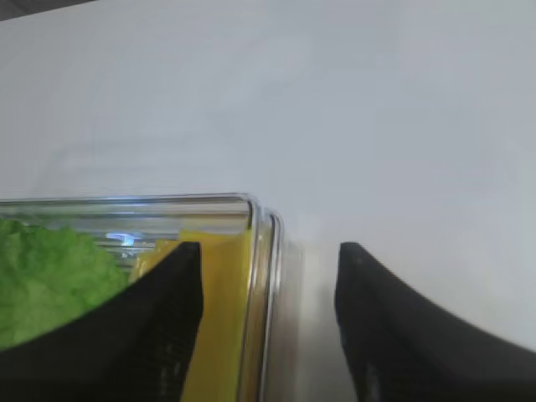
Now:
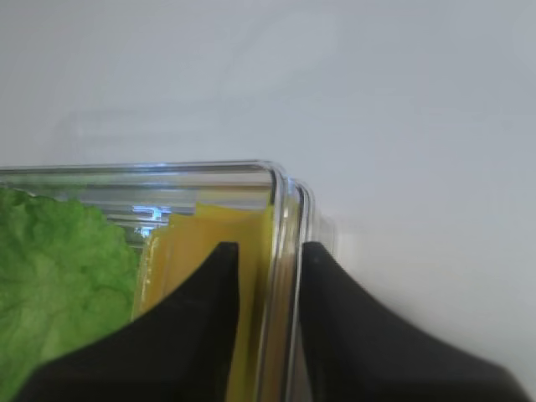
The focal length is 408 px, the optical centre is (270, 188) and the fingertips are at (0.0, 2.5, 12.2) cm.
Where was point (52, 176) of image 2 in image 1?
[45, 207]
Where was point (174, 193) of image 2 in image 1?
[160, 222]
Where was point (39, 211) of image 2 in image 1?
[33, 239]
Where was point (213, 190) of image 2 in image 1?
[197, 217]
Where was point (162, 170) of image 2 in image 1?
[149, 201]
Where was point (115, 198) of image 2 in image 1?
[105, 227]
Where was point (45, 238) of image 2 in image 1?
[38, 264]
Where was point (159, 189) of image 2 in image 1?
[146, 218]
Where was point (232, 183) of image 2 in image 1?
[216, 211]
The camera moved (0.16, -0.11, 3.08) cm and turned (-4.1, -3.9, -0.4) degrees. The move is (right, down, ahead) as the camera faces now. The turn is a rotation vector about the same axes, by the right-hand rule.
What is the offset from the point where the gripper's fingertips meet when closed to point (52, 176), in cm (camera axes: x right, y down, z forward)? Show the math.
Same point in image 1: (45, 207)
Lens distortion: small
With the camera's turn undone = (45, 207) rotated by (4.1, 3.9, 0.4) degrees = (80, 176)
Shift in x = 80 - 52 = 28 px
Pixels from centre = 80 - 270 = -190 px
Depth = (focal length * move right - pixels from centre * move ahead) / shift = (408 * 0.16 - (-190) * 3.08) / 28 = (65.28 - (-585.2)) / 28 = 650.48 / 28 = 23.2 cm
Right of the camera = (x - centre x) * depth / focal length = (52 - 270) * 23.2 / 408 = -12.4 cm
Down from the camera = (y - centre y) * depth / focal length = (176 - 188) * 23.2 / 408 = -0.7 cm
From the fingertips = (right, down, depth) - fingertips = (-12.4, -0.7, 23.2) - (0.0, 2.5, 12.2) = (-12.4, -3.2, 11.0) cm
Would closing now pinch that exact spot? no
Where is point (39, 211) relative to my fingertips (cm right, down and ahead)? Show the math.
Same point in image 1: (33, 239)
Lens distortion: small
With the camera's turn undone = (33, 239) rotated by (4.1, 3.9, 0.4) degrees = (70, 207)
Shift in x = 70 - 39 = 31 px
Pixels from centre = 70 - 270 = -200 px
Depth = (focal length * move right - pixels from centre * move ahead) / shift = (408 * 0.16 - (-200) * 3.08) / 31 = (65.28 - (-616)) / 31 = 681.28 / 31 = 22.0 cm
Right of the camera ≈ -12.3 cm
Down from the camera ≈ 1.2 cm
From the fingertips = (right, down, depth) - fingertips = (-12.3, 1.2, 22.0) - (0.0, 2.5, 12.2) = (-12.3, -1.3, 9.8) cm
Would closing now pinch that exact spot? no
